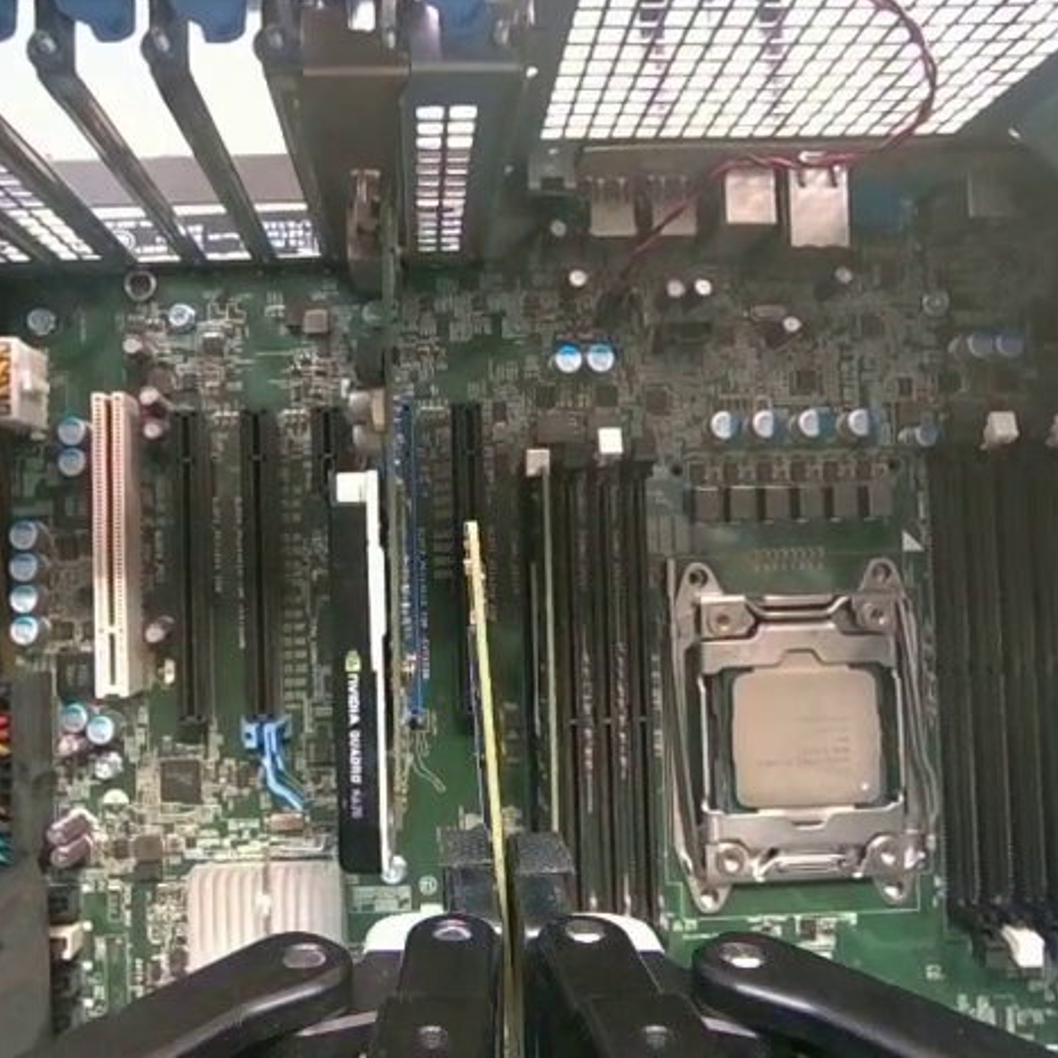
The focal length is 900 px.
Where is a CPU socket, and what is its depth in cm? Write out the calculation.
Pixel: (796, 740)
Endpoints: (791, 596), (802, 881)
Apparent span = sqrt((802 - 791)**2 + (881 - 596)**2) = 285 px
Actual span ~ 8.3 cm
Depth = focal length * actual span / apparent span = 900 * 8.3 / 285 = 26.2 cm
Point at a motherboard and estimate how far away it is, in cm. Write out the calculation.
Pixel: (690, 446)
Endpoints: (19, 644), (1047, 638)
Apparent span = sqrt((1047 - 19)**2 + (644 - 638)**2) = 1028 px
Actual span ~ 30.4 cm
Depth = focal length * actual span / apparent span = 900 * 30.4 / 1028 = 26.6 cm
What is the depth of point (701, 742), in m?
0.27
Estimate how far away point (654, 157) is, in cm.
24.2
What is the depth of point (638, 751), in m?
0.26
